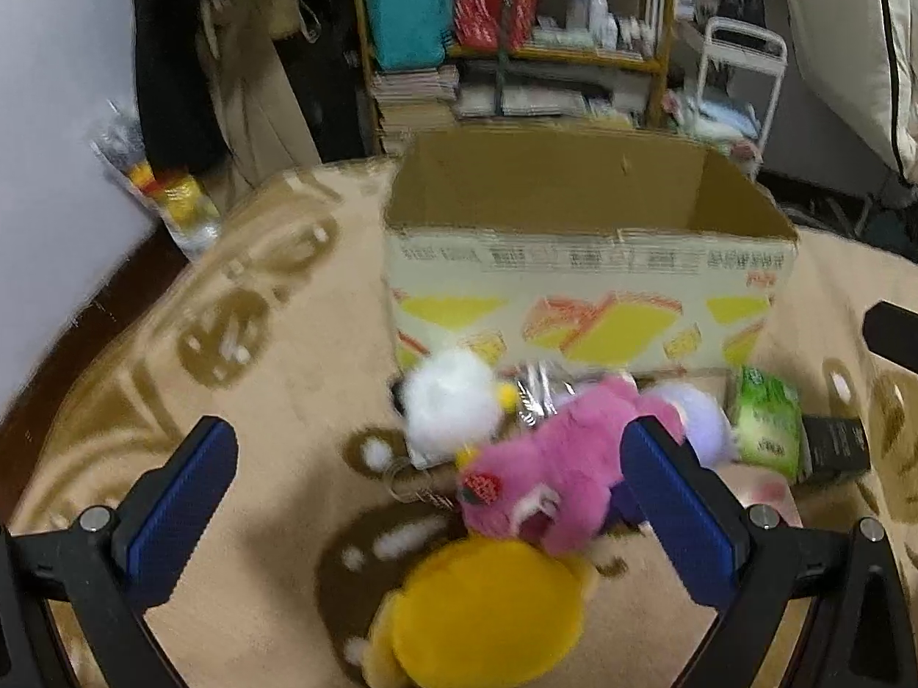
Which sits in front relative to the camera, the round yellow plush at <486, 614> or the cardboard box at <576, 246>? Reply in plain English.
The round yellow plush at <486, 614> and the cardboard box at <576, 246> differ in depth, and the closer of them is the round yellow plush.
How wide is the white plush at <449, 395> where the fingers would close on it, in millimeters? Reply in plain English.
The width of the white plush at <449, 395> is 50 mm.
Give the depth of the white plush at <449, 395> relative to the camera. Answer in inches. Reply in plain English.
The distance from the camera to the white plush at <449, 395> is 8.8 in.
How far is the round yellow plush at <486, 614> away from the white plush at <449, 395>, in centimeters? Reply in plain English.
The estimated distance from the white plush at <449, 395> to the round yellow plush at <486, 614> is 11.0 cm.
